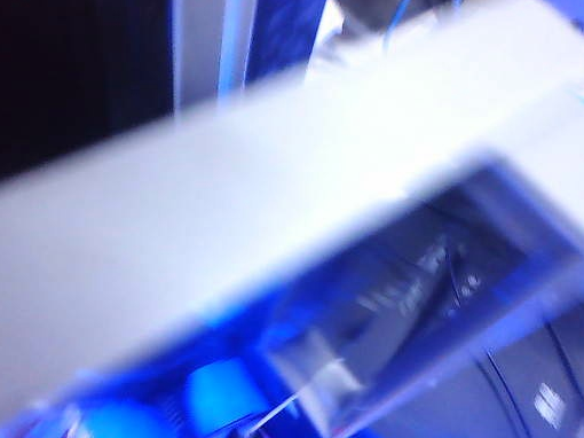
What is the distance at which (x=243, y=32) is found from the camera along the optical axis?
0.739ft

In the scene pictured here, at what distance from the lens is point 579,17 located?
21.59 inches

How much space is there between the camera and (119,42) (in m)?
0.222

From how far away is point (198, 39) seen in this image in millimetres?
233

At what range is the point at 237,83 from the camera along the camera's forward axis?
0.827ft

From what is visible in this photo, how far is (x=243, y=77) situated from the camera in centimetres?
25.0

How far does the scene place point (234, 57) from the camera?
23.8 centimetres

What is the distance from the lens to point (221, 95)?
0.854 ft
